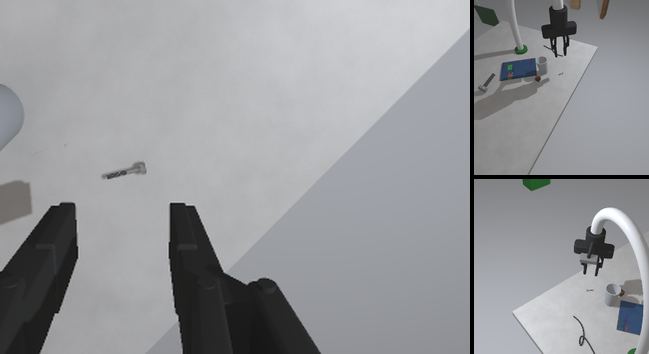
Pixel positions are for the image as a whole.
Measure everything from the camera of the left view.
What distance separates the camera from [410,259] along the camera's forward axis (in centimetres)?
120.1

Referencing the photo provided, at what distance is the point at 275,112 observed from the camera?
0.299 m

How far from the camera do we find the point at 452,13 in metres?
0.307

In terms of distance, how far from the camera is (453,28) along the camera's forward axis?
0.310 m

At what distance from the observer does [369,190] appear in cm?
111.1

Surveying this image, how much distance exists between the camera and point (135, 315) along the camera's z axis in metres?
0.324
